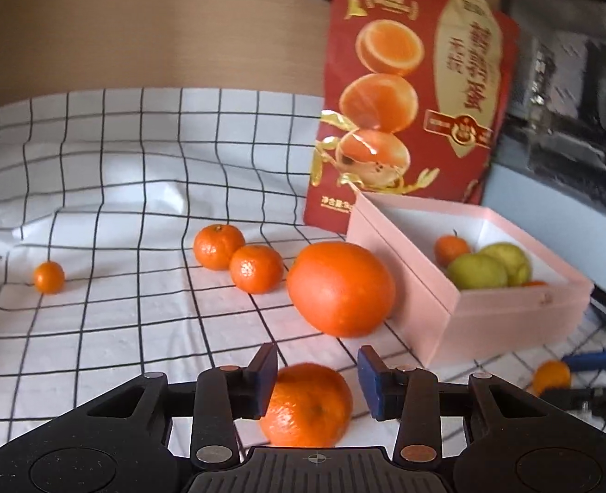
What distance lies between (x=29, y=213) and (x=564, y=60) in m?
0.682

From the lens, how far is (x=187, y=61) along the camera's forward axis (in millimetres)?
354

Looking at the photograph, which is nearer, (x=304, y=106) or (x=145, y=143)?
(x=145, y=143)

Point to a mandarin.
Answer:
(308,404)

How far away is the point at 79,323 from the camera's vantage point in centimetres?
22.4

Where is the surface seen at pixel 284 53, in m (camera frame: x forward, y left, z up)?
(0.393, 0.025, 0.246)

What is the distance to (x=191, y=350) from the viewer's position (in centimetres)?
22.3

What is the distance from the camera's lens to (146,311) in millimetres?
253

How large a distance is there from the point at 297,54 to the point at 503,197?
0.358 meters

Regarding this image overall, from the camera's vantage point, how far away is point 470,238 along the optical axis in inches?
16.95

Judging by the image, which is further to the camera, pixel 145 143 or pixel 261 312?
pixel 145 143

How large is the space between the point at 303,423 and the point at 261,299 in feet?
0.580

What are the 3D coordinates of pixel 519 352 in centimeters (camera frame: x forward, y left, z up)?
(25.8, -19.5, -9.3)

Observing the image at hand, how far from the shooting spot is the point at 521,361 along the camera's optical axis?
0.809ft

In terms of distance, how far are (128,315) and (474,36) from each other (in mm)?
493

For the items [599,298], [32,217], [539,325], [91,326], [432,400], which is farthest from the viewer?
[599,298]

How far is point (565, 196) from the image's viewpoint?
36.0 centimetres

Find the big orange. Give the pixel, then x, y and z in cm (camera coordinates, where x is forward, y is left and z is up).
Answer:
(340, 288), at (22.7, -2.5, -2.8)

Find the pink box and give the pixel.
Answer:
(514, 321)

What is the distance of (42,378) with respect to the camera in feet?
0.555
